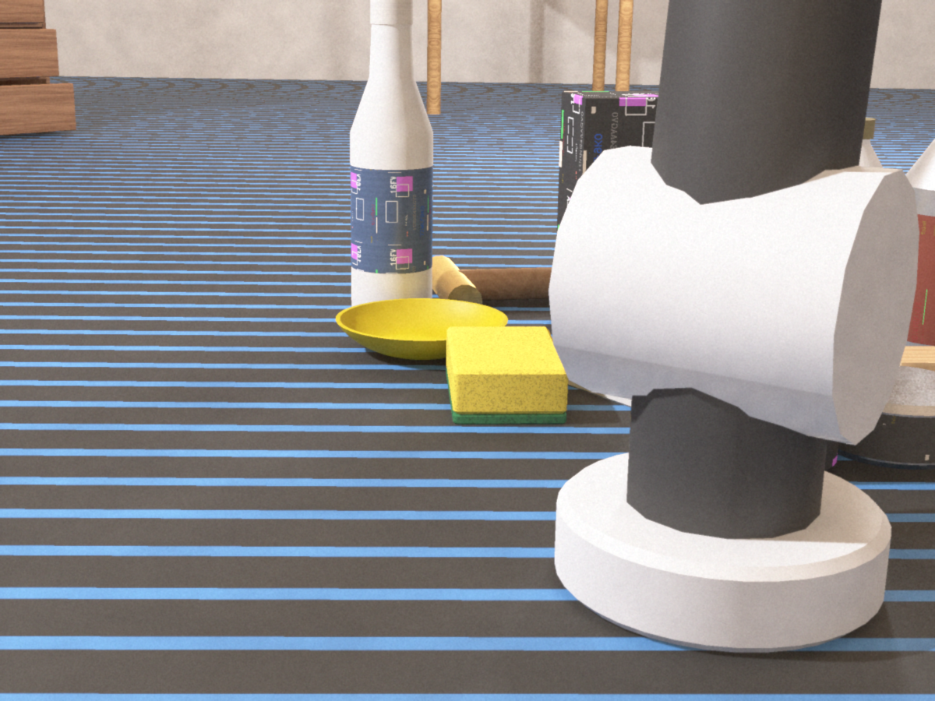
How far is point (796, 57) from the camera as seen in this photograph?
453mm

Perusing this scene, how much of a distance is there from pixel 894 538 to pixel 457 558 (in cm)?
20.0

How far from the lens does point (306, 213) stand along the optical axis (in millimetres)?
1404

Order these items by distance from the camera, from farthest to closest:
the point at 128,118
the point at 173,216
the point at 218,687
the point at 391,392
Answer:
the point at 128,118 > the point at 173,216 > the point at 391,392 > the point at 218,687

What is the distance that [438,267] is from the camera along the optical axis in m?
1.02

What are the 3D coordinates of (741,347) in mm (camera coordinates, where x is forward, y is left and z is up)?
(455, -98, 1)

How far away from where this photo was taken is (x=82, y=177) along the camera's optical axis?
1.63 meters

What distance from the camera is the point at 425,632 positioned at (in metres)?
0.49

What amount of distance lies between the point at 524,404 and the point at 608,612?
241 mm

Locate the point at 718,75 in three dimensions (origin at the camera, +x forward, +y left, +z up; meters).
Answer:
(0.460, -0.091, 0.099)

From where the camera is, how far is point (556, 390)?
2.365 ft

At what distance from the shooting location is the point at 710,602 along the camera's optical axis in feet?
1.54

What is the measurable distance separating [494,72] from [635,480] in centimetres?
310.6

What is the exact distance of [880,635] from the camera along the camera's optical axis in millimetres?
491

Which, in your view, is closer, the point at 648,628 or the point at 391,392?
the point at 648,628

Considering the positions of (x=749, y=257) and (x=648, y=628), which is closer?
(x=749, y=257)

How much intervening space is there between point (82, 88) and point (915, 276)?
2.85 meters
